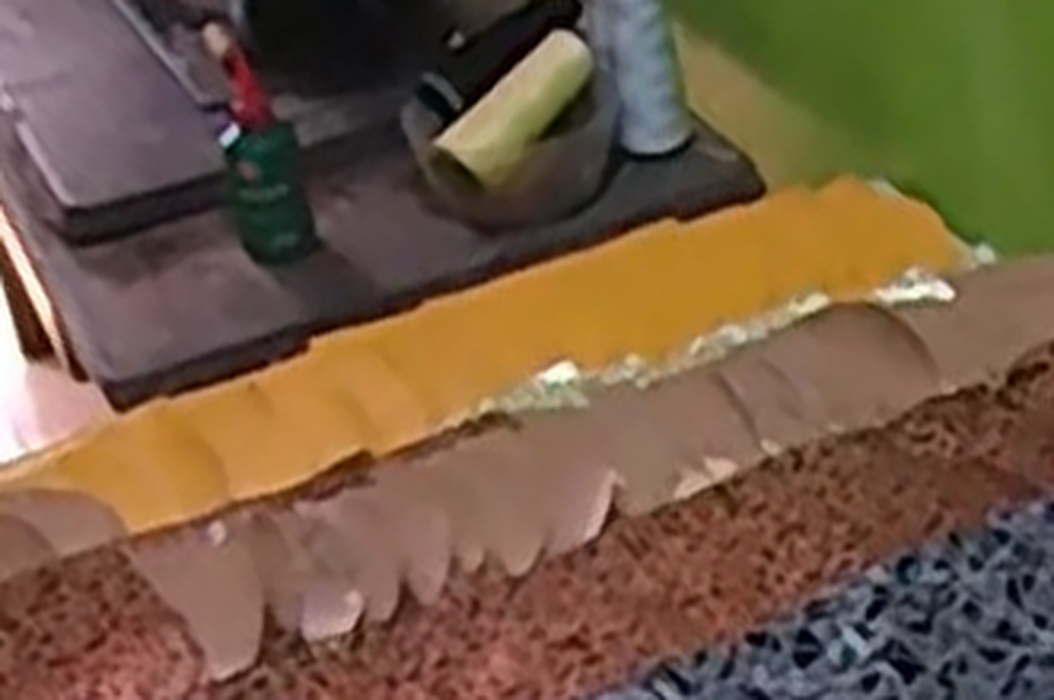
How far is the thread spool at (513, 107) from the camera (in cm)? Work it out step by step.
Edges: (458, 167), (585, 40)
Real size ≈ 10.3 cm
Apparent size = √((585 - 458)² + (167 - 40)²) = 180 px
Focal length ≈ 2150 px
Depth = focal length · real size / apparent size = 2150 · 10.3 / 180 = 123.0 cm
